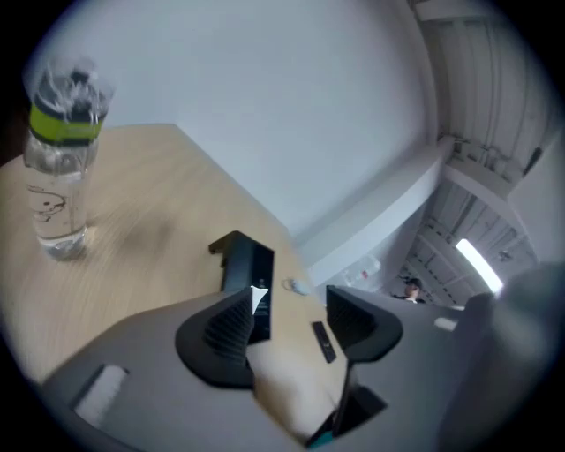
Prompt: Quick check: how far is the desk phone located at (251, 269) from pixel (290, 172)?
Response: 72.6 cm

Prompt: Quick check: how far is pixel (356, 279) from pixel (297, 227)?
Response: 110.4 cm

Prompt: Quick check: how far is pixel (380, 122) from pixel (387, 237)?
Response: 182.1 cm

